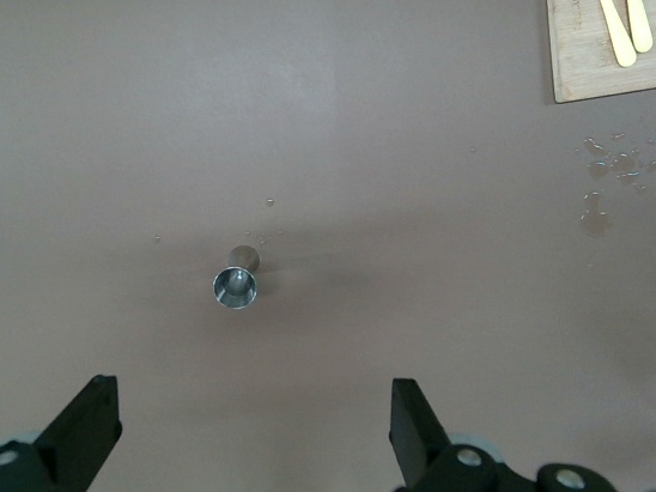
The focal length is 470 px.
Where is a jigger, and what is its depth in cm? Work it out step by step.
Pixel: (236, 289)
Endpoints: (219, 275), (254, 278)
Size in the image = sqrt((254 - 219)^2 + (278 - 275)^2) = 35 px
Physical size: about 4.3 cm
Depth = focal length * physical size / size in the image = 470 * 4.3 / 35 = 57.7 cm
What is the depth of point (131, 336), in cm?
63.3
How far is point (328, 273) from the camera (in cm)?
62.4
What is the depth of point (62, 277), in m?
0.617
